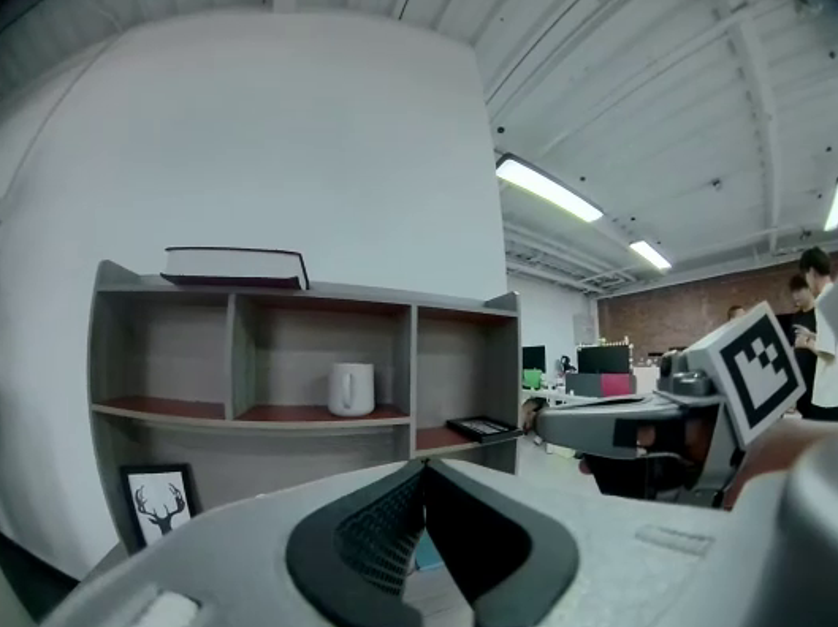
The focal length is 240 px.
Q1. Checking: how far is the cup at column 349, row 388 from my camera right now?
A1. 38.8 centimetres

Q2. Set the gripper width for the cup at column 349, row 388: how wide is it?
A2. 8.0 centimetres

